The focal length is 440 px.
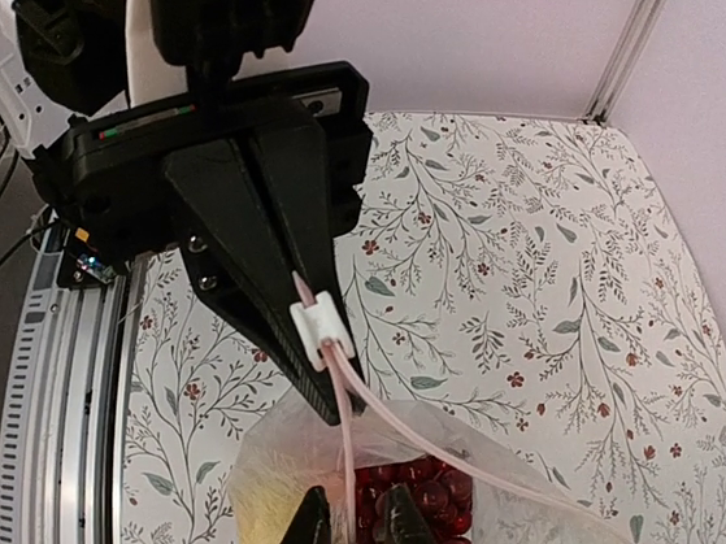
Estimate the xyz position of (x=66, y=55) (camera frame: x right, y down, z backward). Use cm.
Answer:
(-14.4, -10.7, -16.4)

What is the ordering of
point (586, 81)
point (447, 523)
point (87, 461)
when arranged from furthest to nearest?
point (586, 81) > point (87, 461) > point (447, 523)

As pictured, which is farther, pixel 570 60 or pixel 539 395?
pixel 570 60

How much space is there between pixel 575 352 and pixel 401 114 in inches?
15.55

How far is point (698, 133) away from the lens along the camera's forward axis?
1.551 feet

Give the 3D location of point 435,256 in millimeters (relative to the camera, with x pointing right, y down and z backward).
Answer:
(80, -17, -481)

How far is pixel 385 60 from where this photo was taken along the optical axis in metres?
0.59

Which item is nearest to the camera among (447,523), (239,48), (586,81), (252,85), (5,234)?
(239,48)

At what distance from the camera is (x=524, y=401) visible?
39.9cm

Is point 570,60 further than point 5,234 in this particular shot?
Yes

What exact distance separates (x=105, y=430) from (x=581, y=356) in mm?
489

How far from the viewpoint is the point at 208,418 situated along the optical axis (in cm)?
37.4

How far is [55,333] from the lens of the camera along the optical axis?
401mm

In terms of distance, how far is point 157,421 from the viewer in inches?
14.50

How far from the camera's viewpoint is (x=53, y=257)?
450mm

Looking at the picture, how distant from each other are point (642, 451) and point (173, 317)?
50.8cm

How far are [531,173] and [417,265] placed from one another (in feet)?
0.76

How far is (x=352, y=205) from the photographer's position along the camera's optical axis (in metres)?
0.17

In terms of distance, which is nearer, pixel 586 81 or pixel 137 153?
pixel 137 153

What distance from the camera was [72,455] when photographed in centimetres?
33.9

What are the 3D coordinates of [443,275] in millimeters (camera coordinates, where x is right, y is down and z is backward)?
(86, 4, -469)

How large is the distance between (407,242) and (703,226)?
42.5cm

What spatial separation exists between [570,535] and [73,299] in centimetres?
56.5
